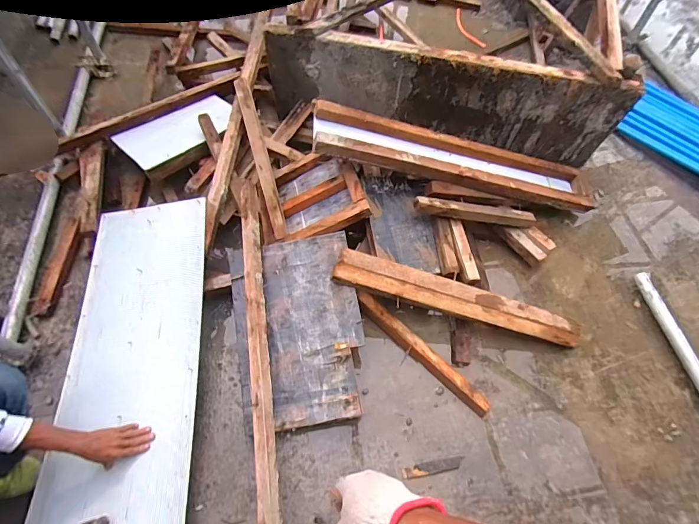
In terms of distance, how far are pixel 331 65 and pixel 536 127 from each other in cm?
88.1

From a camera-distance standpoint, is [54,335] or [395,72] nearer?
[54,335]

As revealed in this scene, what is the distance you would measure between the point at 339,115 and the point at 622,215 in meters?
1.445

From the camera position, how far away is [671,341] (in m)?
1.383

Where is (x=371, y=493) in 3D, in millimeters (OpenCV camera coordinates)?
(26, 270, 454)

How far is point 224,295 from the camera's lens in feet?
4.607

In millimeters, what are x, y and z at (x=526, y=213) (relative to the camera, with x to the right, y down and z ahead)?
(692, -191, 1518)

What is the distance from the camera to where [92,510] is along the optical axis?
1002 millimetres

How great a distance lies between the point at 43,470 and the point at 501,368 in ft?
4.587

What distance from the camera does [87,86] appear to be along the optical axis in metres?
1.902

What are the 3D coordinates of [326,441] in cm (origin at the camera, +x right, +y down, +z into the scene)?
(-7.2, 55.4, 119.8)

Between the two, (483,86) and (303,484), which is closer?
(303,484)

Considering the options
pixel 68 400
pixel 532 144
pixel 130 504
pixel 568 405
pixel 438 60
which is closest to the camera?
pixel 130 504

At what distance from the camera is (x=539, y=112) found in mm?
1546

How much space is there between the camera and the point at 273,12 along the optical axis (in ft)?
5.628

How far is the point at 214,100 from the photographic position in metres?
1.675

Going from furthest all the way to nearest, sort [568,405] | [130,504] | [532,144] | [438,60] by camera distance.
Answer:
[532,144], [438,60], [568,405], [130,504]

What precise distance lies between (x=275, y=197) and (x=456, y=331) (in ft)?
2.660

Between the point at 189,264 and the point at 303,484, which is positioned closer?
the point at 303,484

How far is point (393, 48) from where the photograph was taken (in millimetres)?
1446

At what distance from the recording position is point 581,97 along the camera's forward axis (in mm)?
1447

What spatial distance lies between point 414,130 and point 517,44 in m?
1.453

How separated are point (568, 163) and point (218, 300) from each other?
1597 mm
